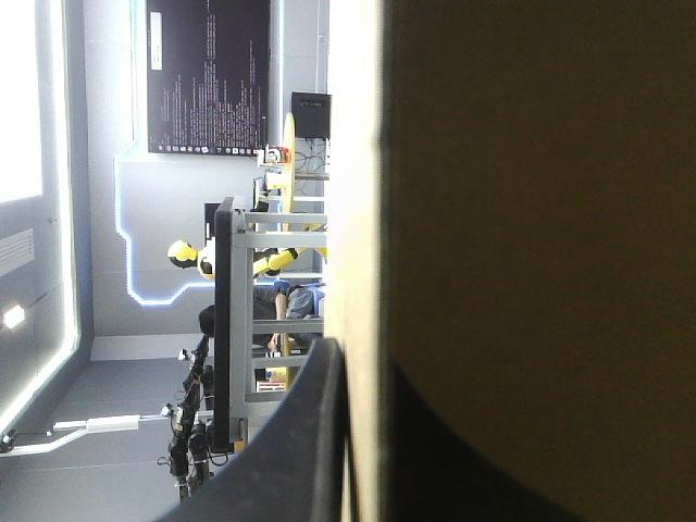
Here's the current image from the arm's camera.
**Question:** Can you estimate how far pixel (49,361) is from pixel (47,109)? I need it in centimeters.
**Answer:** Estimated: 210.8 centimeters.

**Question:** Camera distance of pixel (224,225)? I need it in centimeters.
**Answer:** It's about 160.6 centimeters away.

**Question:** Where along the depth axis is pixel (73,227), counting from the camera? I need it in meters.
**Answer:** Estimated at 4.783 meters.

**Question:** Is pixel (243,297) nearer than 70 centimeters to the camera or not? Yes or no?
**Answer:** No.

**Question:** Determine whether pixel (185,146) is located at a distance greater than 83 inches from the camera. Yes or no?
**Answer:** Yes.

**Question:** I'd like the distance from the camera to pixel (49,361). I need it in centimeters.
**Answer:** It's about 444.3 centimeters away.

